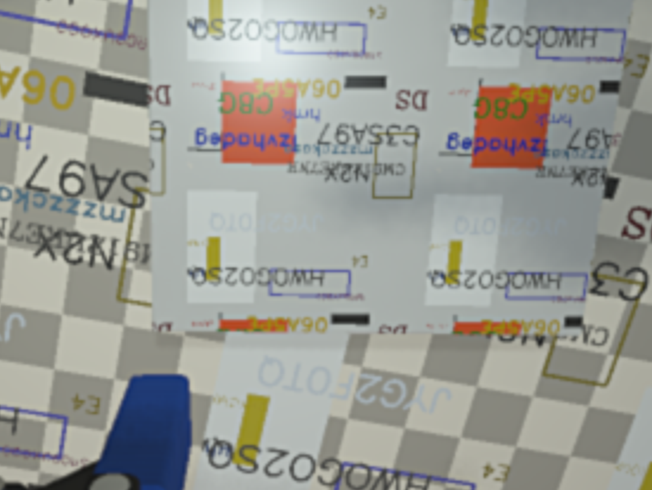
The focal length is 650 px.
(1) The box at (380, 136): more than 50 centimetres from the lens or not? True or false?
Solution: false
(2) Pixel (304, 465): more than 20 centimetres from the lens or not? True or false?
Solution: true
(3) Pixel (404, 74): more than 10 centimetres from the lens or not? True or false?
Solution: true
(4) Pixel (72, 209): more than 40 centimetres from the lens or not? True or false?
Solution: false
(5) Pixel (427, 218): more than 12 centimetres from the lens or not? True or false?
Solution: true
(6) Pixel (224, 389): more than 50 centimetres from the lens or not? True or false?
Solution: false
